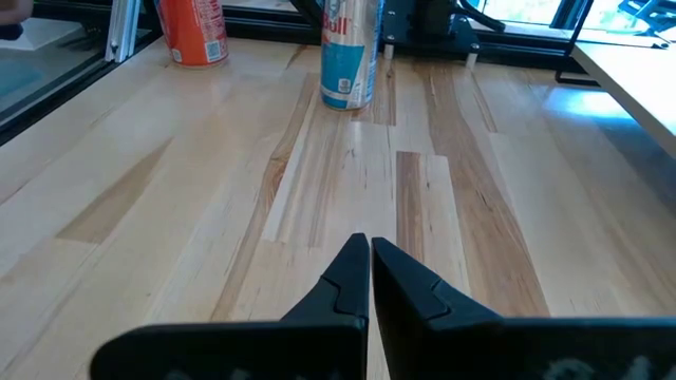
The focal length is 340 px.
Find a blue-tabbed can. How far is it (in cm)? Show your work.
Location: (351, 31)
Endpoints: (322, 52), (376, 55)
Size in the image = √((376 − 322)² + (55 − 52)²) = 54 px
Physical size ≈ 4.9 cm
Distance = focal length × physical size ÷ size in the image = 340 × 4.9 ÷ 54 = 30.9 cm
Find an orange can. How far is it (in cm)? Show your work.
Location: (191, 17)
Endpoints: (165, 34), (224, 28)
Size in the image = √((224 − 165)² + (34 − 28)²) = 59 px
Physical size ≈ 6.2 cm
Distance = focal length × physical size ÷ size in the image = 340 × 6.2 ÷ 59 = 35.7 cm
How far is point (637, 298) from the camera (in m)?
0.205
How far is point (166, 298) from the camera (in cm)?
18.7
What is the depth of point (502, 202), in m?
0.259
